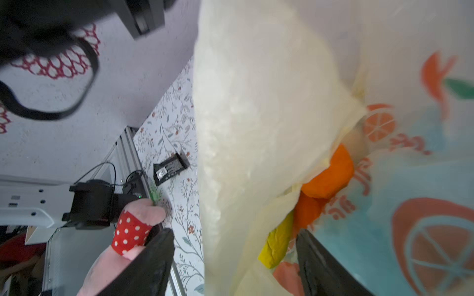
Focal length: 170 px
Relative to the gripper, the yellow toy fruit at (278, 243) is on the right.
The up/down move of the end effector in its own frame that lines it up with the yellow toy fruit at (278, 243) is 2.1 inches down.
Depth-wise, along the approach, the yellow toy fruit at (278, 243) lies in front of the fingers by 1.3 inches.
